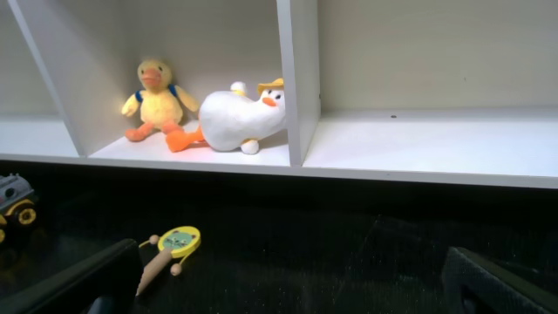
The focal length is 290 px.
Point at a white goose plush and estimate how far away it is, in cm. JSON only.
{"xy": [241, 120], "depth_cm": 34.3}
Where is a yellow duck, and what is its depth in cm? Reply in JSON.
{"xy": [158, 98], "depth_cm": 44.8}
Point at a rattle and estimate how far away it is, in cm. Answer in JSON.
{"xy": [177, 243], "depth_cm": 33.8}
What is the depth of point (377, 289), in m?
0.273
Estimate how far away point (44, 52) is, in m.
0.346
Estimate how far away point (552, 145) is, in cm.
31.0
